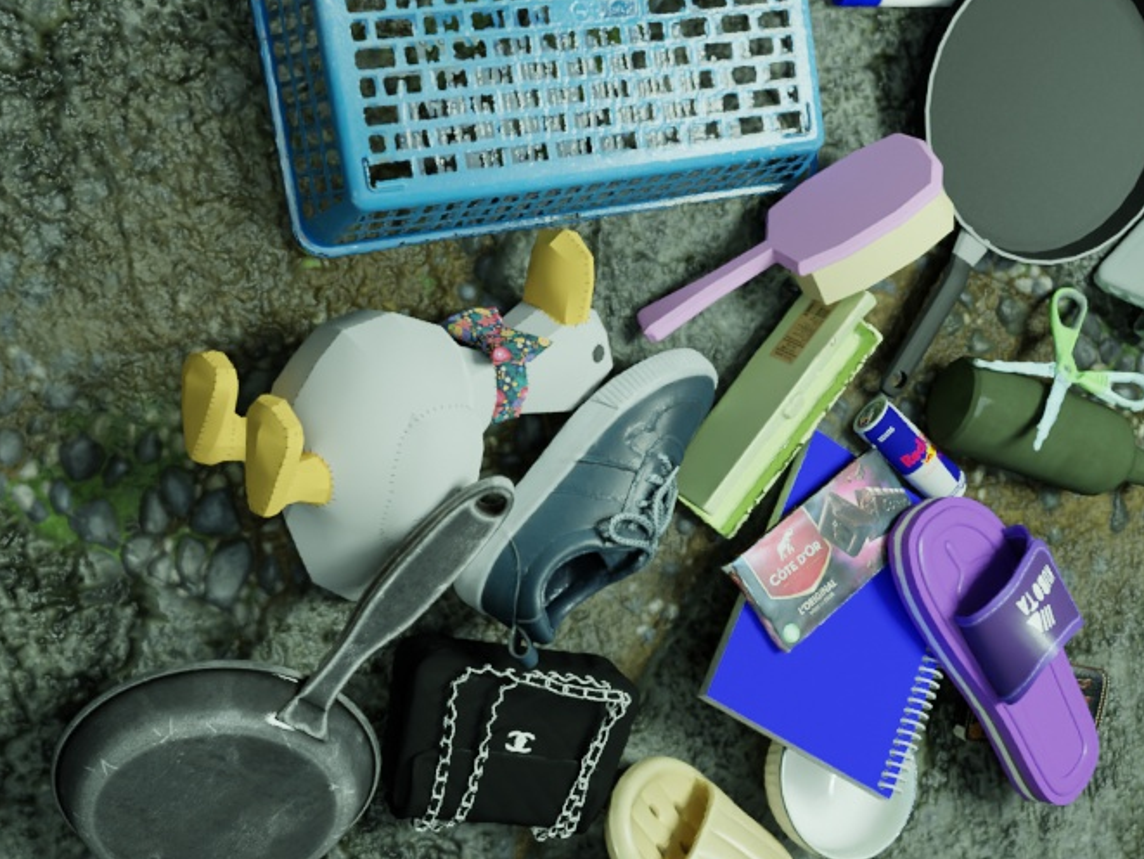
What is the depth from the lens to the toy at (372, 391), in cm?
97.4
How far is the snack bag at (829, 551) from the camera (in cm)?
110.7
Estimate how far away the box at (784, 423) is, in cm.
110.3
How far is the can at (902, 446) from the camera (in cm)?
116.4
